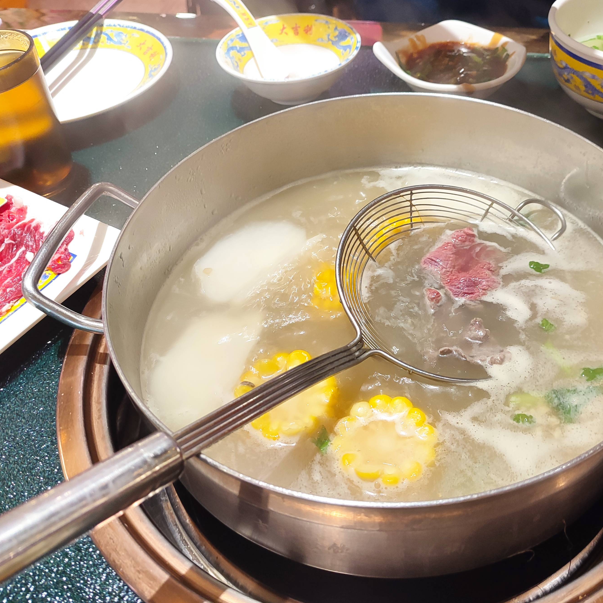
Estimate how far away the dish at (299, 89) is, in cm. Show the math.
Endpoints: (215, 51), (358, 51)
Real span ≈ 11.5 cm
Span in pixels = 358 − 215 = 143 px
Focal length ≈ 650 px
Distance from the camera = focal length × real span ÷ span in pixels = 650 × 11.5 ÷ 143 = 52.3 cm
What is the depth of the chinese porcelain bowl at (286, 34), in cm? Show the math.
Endpoints: (215, 49), (359, 49)
Real span ≈ 11.5 cm
Span in pixels = 359 − 215 = 144 px
Distance from the camera = focal length × real span ÷ span in pixels = 650 × 11.5 ÷ 144 = 51.9 cm
